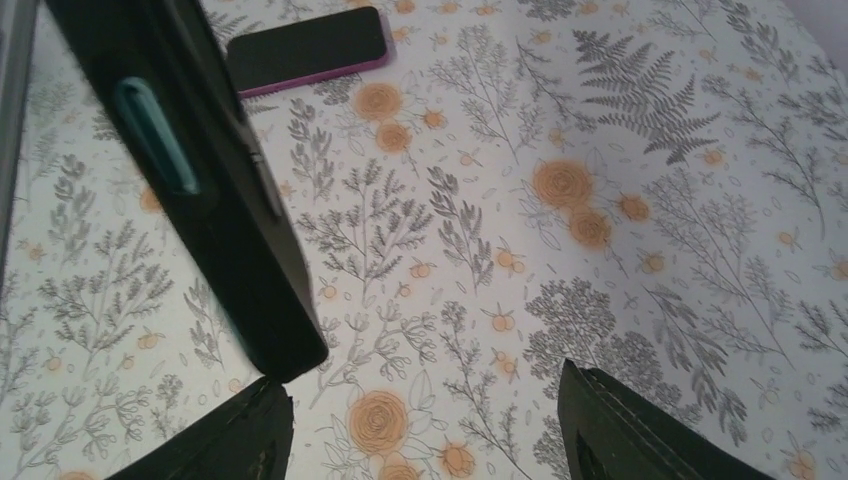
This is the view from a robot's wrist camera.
EE-frame delta to the phone near (313, 50)	Left: 11.4 cm, up: 6.4 cm and forward: 35.4 cm
